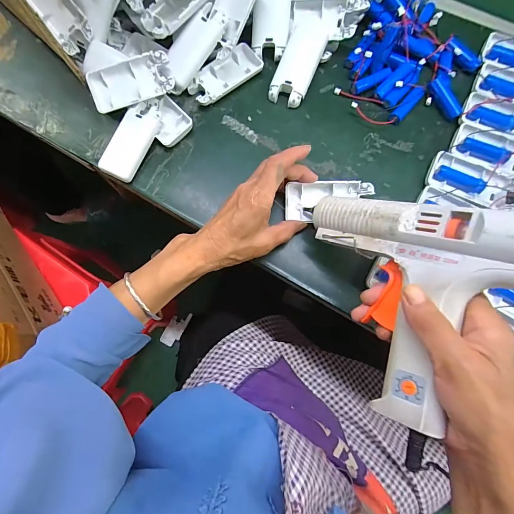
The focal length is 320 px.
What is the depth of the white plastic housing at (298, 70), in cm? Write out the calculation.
Edge pixels: (320, 22), (287, 103)
Real span ≈ 10.5 cm
Apparent span = √((320 − 287)² + (103 − 22)²) = 87 px
Depth = focal length × real span / apparent span = 320 × 10.5 / 87 = 38.6 cm
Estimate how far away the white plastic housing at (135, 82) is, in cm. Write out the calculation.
Edge pixels: (91, 95), (168, 68)
Real span ≈ 9.3 cm
Apparent span = √((168 − 91)² + (95 − 68)²) = 82 px
Depth = focal length × real span / apparent span = 320 × 9.3 / 82 = 36.3 cm
